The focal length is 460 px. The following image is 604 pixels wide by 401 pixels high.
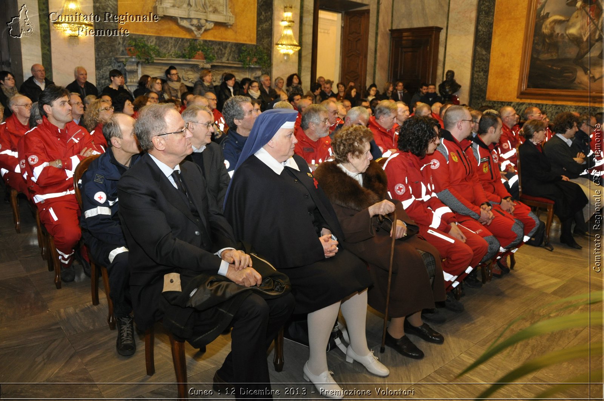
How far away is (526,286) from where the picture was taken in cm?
424

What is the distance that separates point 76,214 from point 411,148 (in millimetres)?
2808

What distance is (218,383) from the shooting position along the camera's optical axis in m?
2.58

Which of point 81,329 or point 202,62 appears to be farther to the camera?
point 202,62

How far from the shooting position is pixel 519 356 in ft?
10.1

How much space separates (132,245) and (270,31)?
10.5 metres

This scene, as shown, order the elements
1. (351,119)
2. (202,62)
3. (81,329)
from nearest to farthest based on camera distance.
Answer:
1. (81,329)
2. (351,119)
3. (202,62)

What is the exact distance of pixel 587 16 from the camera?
1057 centimetres

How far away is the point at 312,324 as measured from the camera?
2.65 metres

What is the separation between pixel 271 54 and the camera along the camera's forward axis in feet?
39.1

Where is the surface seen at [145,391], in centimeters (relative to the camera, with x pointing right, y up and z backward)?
(-87, -106, -256)

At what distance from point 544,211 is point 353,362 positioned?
5155mm

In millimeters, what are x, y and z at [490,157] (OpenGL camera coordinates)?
(1864, 425, -4562)

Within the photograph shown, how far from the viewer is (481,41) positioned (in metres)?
13.5

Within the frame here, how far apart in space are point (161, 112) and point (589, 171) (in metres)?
5.50

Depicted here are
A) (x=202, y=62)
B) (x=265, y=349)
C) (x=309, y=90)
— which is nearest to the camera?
(x=265, y=349)

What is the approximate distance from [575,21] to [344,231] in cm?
1201

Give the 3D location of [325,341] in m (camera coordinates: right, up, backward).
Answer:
(0.14, -0.81, -2.66)

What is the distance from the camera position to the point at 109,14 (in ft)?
29.5

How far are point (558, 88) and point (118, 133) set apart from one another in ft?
41.1

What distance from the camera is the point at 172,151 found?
243cm

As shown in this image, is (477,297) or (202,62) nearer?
(477,297)

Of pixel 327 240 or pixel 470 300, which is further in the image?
pixel 470 300
